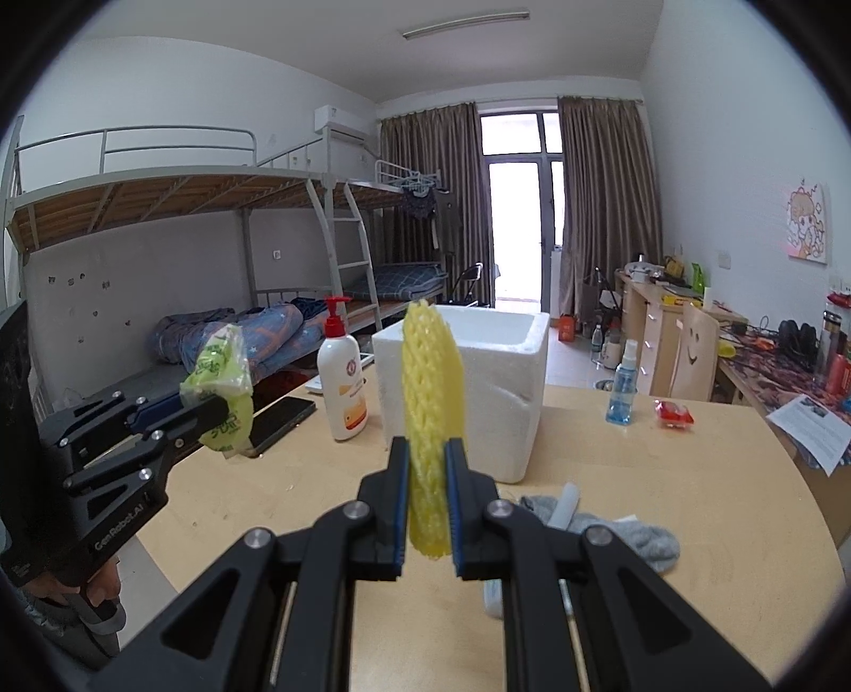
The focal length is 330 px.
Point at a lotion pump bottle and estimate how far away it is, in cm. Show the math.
Pixel: (343, 384)
Opposite edges: (328, 297), (351, 438)
Size in pixels = √((351 − 328)² + (438 − 297)²) = 143 px
Real size ≈ 19.7 cm
Depth = focal length × real size ÷ size in pixels = 330 × 19.7 ÷ 143 = 45.5 cm
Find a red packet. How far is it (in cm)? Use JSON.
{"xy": [674, 414], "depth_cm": 39.2}
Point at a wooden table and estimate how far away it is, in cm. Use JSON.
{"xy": [692, 479], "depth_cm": 29.0}
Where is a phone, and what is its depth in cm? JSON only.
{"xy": [282, 418], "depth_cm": 48.7}
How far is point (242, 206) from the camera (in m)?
2.070
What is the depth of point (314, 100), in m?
2.524
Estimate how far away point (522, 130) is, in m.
3.037
